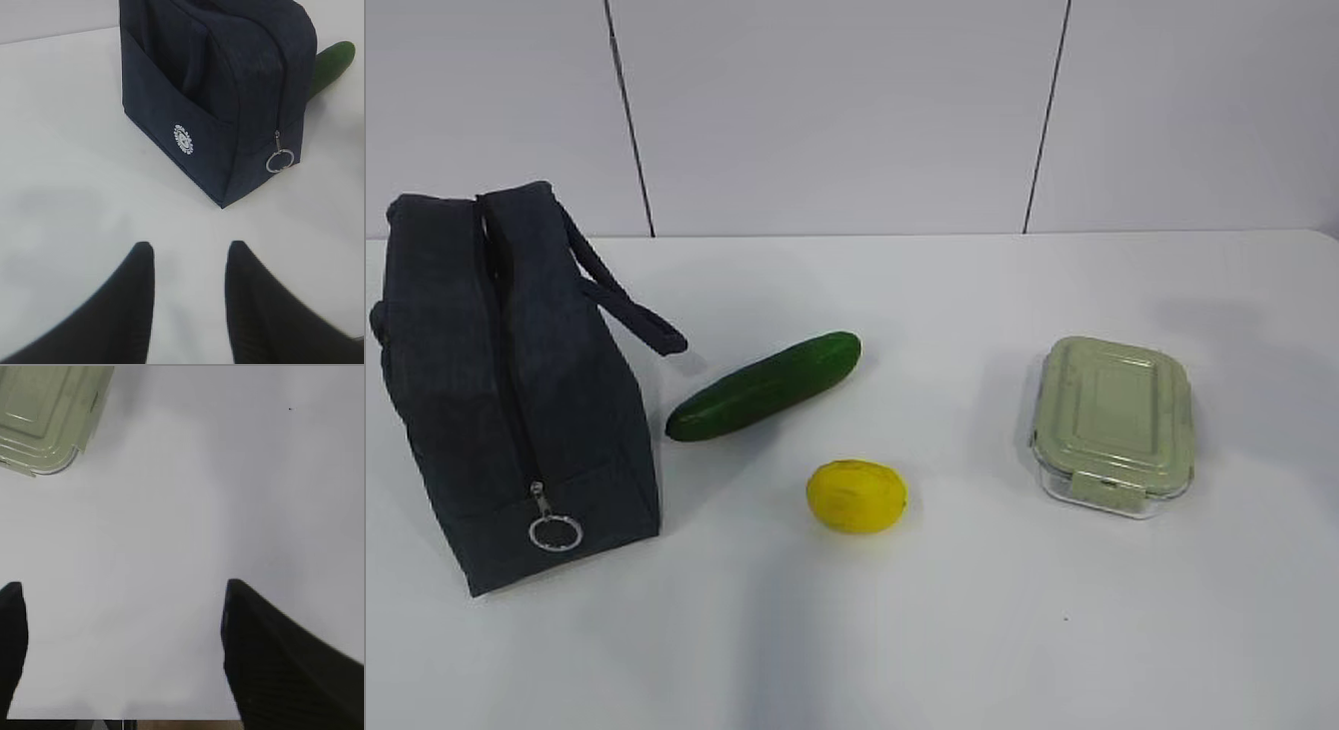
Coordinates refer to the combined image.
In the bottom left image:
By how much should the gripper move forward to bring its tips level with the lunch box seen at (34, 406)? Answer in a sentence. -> The forward distance from the fingertips along the gripper's axis to the lunch box seen at (34, 406) is 9.1 in.
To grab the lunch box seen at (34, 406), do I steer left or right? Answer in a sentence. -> To grasp the lunch box seen at (34, 406), the jaws have to slide left.
